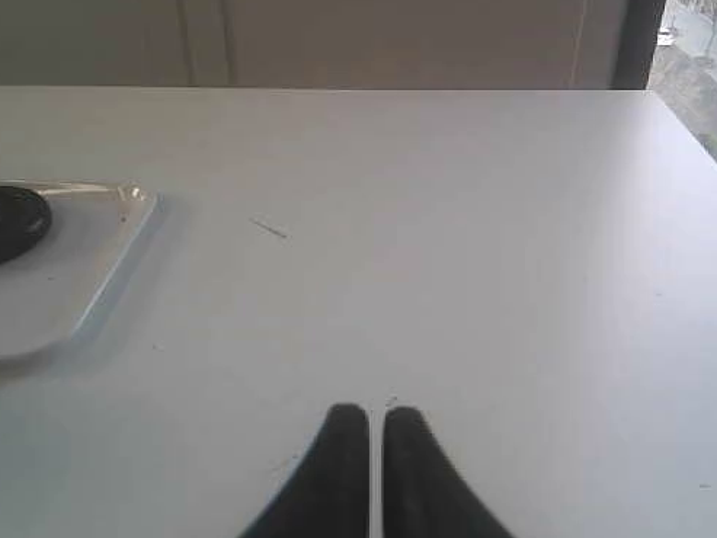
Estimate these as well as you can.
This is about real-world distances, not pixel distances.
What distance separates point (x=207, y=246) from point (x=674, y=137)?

about 15.5 inches

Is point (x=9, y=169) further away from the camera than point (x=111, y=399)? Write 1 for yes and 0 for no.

1

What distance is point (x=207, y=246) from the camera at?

about 18.4 inches

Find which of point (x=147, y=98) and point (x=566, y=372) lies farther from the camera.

point (x=147, y=98)

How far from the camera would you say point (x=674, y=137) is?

about 23.4 inches

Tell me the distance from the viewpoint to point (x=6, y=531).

about 11.4 inches

